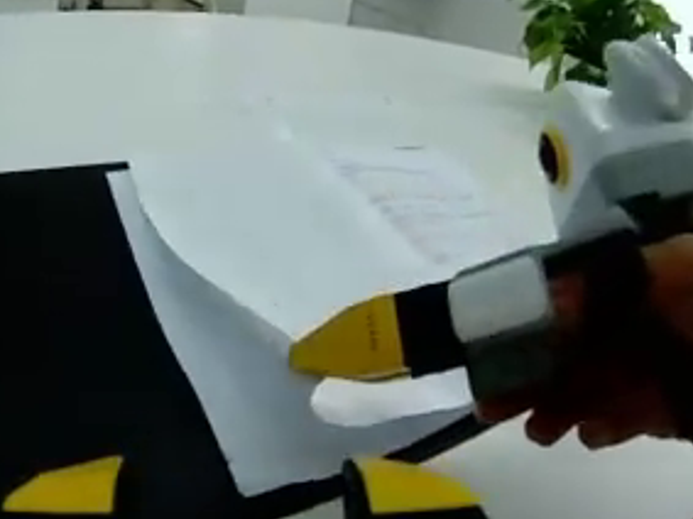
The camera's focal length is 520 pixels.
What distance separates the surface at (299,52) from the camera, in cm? 86.5cm
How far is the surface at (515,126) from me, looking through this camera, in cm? 81.0cm
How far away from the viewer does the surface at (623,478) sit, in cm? 26.1cm
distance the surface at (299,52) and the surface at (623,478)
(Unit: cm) 82.2cm
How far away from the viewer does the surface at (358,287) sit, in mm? 335mm
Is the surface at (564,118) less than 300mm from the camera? yes
